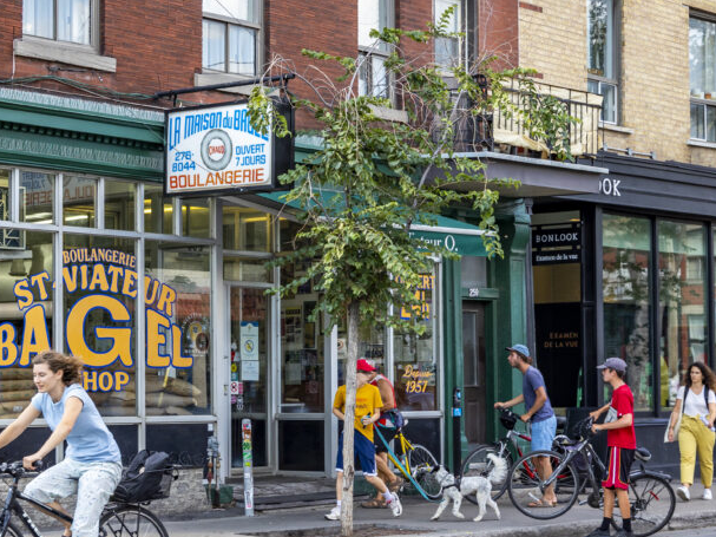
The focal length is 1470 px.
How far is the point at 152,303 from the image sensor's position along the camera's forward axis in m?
15.1

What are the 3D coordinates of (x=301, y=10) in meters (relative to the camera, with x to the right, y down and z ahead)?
(-0.64, -2.93, 16.62)

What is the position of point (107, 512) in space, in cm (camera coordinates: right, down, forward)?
(-151, 147, 884)

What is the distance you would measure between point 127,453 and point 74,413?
6.30 m

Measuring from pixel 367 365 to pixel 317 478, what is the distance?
8.10ft

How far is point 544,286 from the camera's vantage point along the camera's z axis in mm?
20603

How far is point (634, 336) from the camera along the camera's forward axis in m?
20.9

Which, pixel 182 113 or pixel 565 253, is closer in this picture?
pixel 182 113

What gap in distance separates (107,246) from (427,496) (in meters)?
4.88

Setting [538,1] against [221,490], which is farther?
[538,1]

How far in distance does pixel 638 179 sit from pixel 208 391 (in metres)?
7.76

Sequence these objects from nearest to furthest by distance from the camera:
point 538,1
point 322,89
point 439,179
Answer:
1. point 439,179
2. point 322,89
3. point 538,1

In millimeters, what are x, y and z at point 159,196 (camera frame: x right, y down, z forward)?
(-2068, -751, 15275)

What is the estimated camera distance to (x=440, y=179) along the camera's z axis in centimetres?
1432

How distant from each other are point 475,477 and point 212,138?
4325mm

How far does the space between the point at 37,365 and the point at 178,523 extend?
572cm

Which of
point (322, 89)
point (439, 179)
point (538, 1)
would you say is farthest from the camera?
point (538, 1)

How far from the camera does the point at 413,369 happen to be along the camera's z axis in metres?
18.2

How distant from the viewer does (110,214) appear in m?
14.8

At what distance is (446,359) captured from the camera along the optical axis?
60.6 feet

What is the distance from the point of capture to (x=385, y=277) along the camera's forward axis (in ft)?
44.3

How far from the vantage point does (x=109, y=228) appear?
14.7 meters
